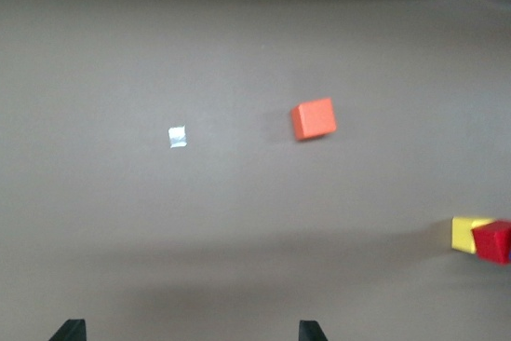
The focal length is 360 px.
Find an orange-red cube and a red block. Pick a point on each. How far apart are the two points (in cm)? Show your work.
Orange-red cube: pixel (313, 117), depth ≈ 53.3 cm
Red block: pixel (490, 237), depth ≈ 51.8 cm
Gap across the image ≈ 30.9 cm
Depth gap = 53.3 - 51.8 = 1.5 cm
Total distance = sqrt(gap across the image^2 + depth gap^2) = sqrt(30.9^2 + 1.5^2) = 30.9 cm
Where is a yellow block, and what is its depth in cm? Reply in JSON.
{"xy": [462, 238], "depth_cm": 58.2}
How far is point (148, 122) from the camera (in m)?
0.570
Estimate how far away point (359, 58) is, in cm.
58.0
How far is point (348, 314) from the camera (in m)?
0.599
